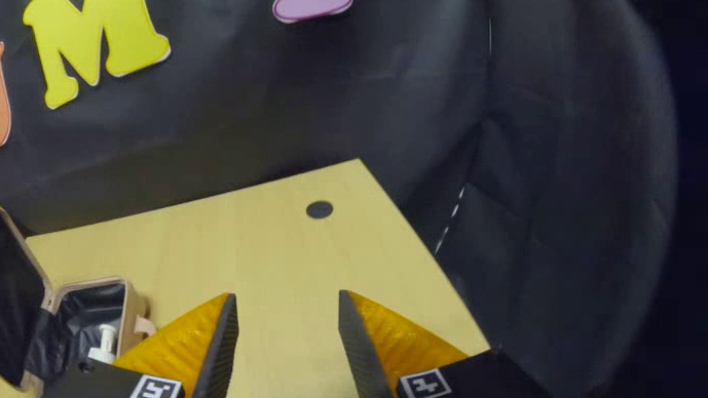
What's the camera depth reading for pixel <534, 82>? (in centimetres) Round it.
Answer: around 65 centimetres
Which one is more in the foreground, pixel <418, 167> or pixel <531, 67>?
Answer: pixel <531, 67>
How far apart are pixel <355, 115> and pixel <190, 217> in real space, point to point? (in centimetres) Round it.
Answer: around 45 centimetres
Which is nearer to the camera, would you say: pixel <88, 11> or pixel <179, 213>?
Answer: pixel <88, 11>
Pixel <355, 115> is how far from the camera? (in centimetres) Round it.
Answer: around 73 centimetres
